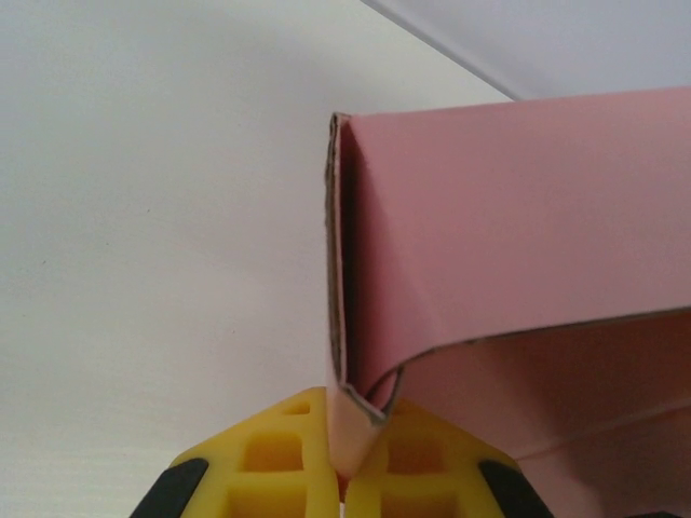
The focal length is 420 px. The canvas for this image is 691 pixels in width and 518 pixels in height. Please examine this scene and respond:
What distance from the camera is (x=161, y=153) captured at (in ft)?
0.81

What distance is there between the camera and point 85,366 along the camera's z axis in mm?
202

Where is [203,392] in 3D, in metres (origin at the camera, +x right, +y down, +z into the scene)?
(-0.074, 0.071, 0.225)

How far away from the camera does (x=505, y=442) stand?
0.16m

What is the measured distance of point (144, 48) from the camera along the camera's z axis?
0.846ft

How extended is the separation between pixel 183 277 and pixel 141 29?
15.9 cm

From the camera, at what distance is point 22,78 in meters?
0.22

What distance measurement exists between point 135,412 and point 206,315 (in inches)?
2.32

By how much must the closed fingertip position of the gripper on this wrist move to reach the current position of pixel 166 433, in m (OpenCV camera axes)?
(-0.090, 0.053, 0.118)

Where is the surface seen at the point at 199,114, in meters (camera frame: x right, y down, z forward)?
(-0.090, -0.091, 0.265)

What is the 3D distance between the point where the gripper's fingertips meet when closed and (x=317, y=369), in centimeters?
17.1

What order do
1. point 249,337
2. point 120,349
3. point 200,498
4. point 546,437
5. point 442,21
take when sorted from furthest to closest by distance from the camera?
1. point 442,21
2. point 249,337
3. point 120,349
4. point 546,437
5. point 200,498

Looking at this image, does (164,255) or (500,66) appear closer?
(164,255)

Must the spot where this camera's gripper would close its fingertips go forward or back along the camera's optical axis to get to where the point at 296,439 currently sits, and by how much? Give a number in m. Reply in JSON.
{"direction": "back", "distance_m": 0.022}

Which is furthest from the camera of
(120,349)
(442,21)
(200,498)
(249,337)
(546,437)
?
(442,21)

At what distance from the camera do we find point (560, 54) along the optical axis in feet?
1.48

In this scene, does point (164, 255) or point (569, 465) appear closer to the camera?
point (569, 465)

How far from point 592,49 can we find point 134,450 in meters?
0.54

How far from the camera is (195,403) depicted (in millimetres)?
222

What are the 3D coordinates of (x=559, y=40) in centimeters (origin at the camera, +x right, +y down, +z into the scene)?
(22.8, -22.8, 43.8)

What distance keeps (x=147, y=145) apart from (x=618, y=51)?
0.47 meters

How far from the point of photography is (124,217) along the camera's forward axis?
228 mm

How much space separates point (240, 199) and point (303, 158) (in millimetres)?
58

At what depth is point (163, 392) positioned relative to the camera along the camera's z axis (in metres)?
0.22

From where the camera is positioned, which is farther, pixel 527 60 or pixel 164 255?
pixel 527 60

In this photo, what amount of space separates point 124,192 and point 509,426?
0.721 ft

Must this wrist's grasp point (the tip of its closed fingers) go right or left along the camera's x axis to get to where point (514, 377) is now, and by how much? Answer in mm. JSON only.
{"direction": "right", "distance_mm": 60}
